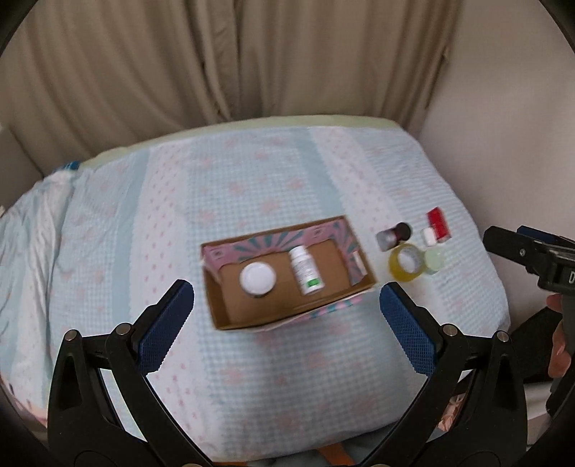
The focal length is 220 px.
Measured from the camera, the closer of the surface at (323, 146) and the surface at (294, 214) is the surface at (294, 214).
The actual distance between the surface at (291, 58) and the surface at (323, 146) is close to 353 millimetres.
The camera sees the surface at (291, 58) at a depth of 621 millimetres.
